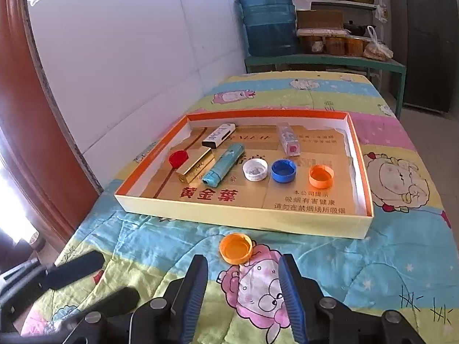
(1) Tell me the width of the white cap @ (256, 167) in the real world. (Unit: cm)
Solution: I'd say 3.1 cm.
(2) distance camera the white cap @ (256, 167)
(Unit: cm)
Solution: Around 28.4 cm.
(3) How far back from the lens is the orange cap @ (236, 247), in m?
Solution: Approximately 0.212 m.
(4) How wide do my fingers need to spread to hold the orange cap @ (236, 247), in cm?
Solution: The orange cap @ (236, 247): about 3.2 cm.
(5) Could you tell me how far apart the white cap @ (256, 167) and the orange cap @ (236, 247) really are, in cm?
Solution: I get 11.7 cm.
